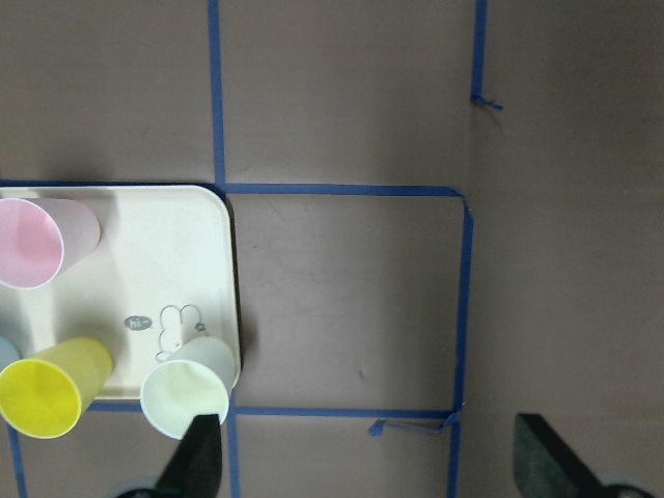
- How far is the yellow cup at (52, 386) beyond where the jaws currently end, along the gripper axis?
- 302mm
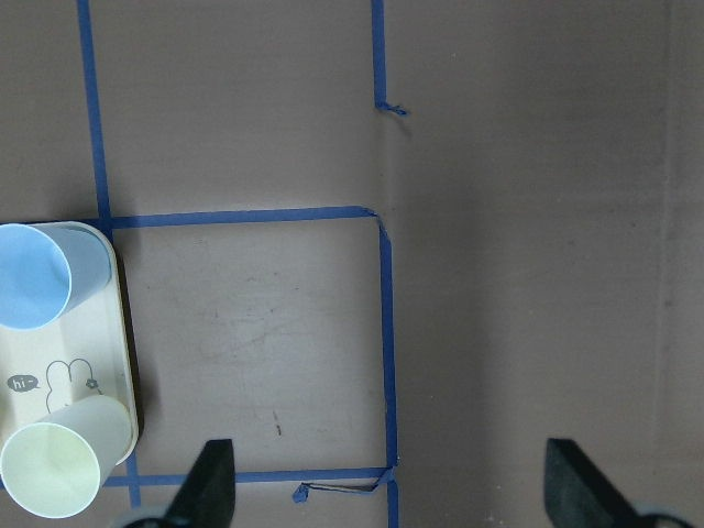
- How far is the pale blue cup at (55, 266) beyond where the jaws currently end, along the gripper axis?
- 286mm
